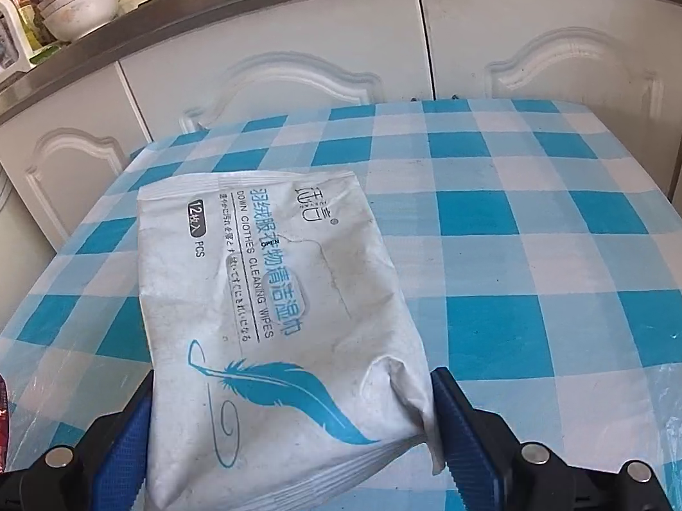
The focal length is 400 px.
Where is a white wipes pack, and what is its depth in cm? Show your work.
Position in the image: (275, 323)
Opposite edges: (154, 370), (415, 326)
Apparent span = sqrt((415 - 154)^2 + (370 - 326)^2) = 265 px
Actual span: about 7.5 cm
Depth = focal length * actual span / apparent span = 400 * 7.5 / 265 = 11.3 cm
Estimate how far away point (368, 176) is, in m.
0.332
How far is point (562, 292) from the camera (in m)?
0.199
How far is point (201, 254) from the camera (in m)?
0.136
